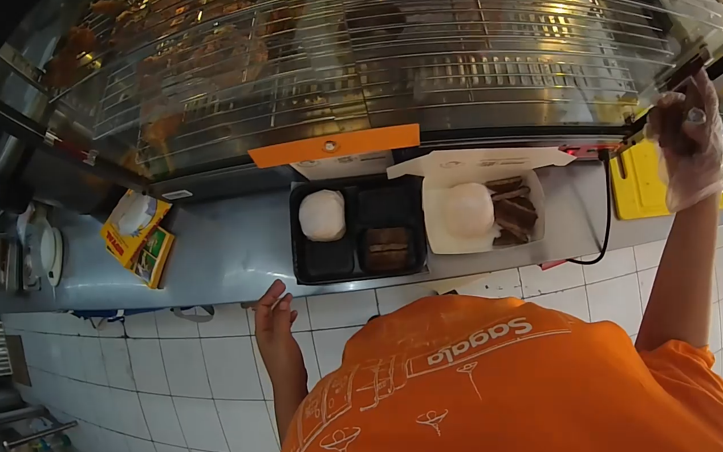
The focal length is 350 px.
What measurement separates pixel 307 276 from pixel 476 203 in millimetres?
294

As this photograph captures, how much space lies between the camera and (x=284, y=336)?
412 millimetres

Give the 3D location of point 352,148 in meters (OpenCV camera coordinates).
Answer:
(-0.013, -0.092, 0.418)

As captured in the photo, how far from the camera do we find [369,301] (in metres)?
1.379

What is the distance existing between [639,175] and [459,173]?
38.1 cm

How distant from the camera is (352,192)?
587 millimetres

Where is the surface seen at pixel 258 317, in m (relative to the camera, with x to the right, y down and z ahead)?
(-0.140, 0.117, 0.438)

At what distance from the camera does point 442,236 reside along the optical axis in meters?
0.525

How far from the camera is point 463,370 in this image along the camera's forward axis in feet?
0.685

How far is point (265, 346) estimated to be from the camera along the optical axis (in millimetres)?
414

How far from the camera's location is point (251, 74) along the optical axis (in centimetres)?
44.7

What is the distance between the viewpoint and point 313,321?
4.660ft

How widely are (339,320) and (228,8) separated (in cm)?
119.2

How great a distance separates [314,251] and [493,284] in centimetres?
99.6

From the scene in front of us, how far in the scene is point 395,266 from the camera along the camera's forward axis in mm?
558

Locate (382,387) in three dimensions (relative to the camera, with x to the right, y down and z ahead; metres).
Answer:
(0.009, 0.111, 0.224)
